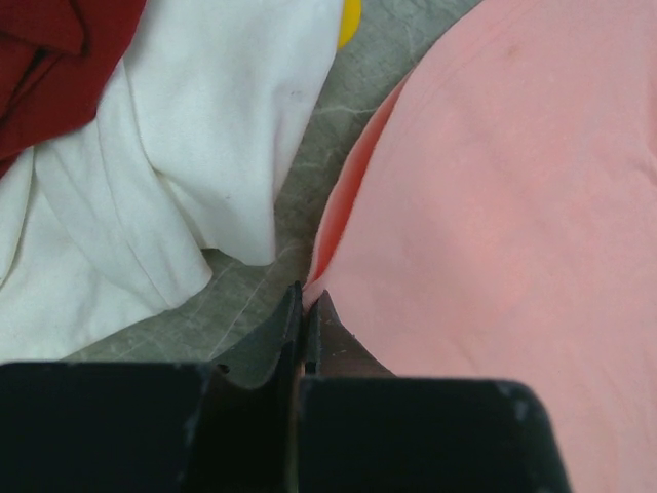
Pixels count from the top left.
Operator: Camera-to-spot at (377,301) range? I need it in inches.
Robot: 10.8 in
Operator: Estimate how far from the lens the spot at (399,65) is. I need it in inches.
Robot: 9.9 in
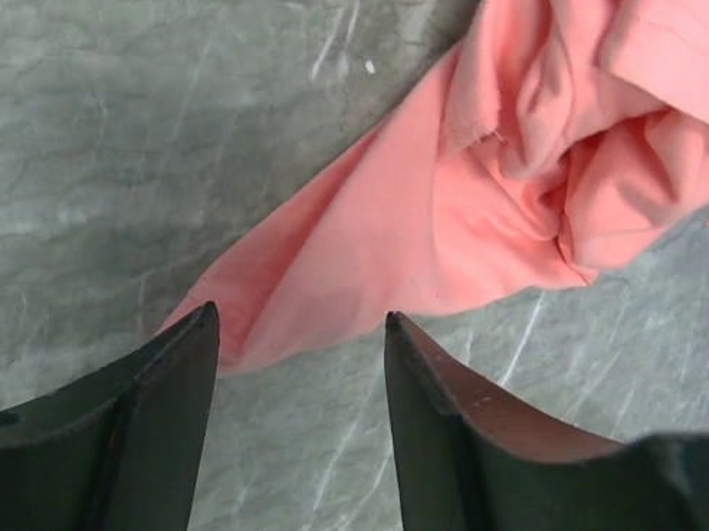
Operator: Camera-to-spot at (36,187) range? I need it in inches.
Robot: 5.6 in
Operator: Estimate how far from the lens the spot at (105,285) is. I need it in inches.
Robot: 6.2 in
